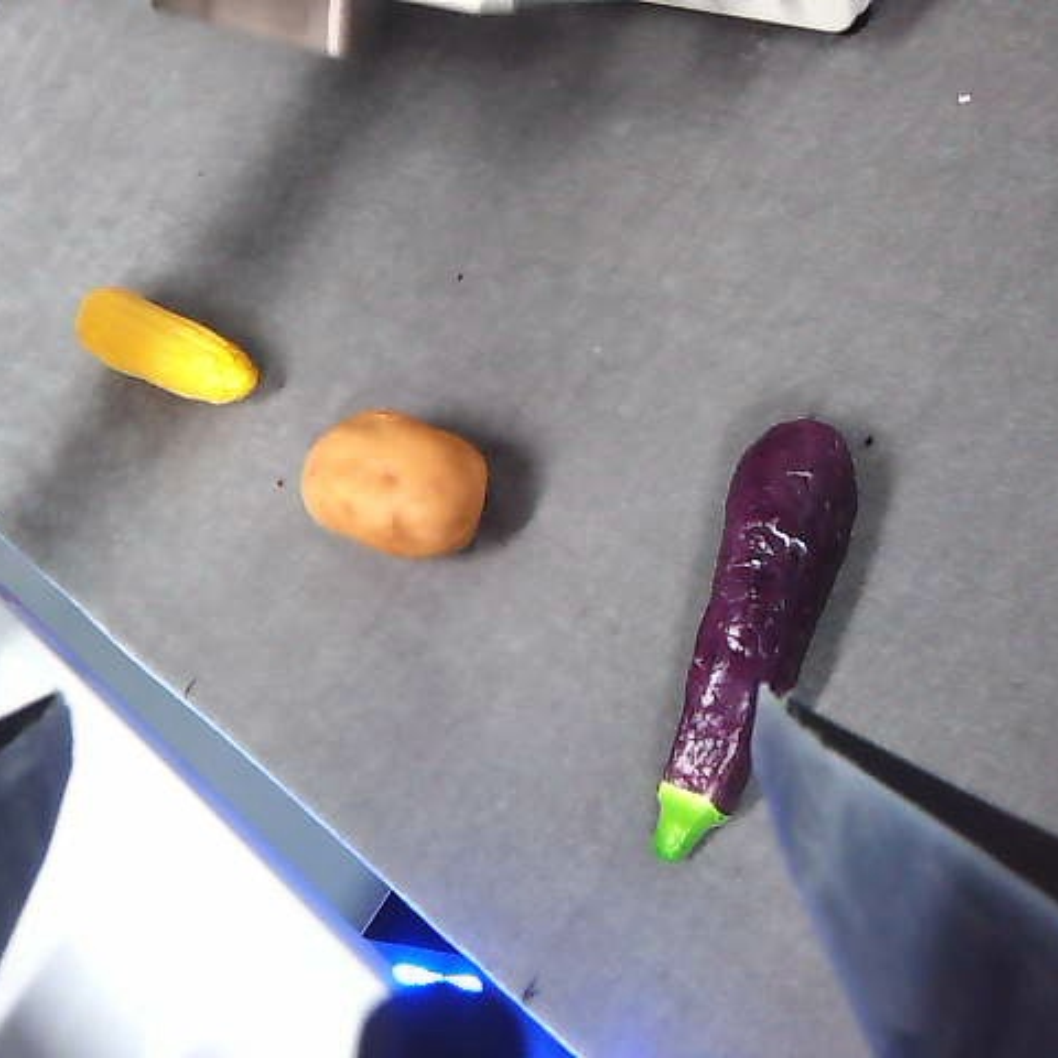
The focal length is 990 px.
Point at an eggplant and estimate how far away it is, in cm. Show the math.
Position in the image: (761, 607)
Edge pixels: (715, 827), (811, 420)
Size in the image = sqrt((811 - 715)**2 + (827 - 420)**2) = 418 px
True size ~ 15.2 cm
Distance from the camera = focal length * true size / size in the image = 990 * 15.2 / 418 = 36.0 cm
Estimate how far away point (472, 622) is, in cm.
44.1
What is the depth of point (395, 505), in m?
0.42
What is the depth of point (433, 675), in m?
0.44
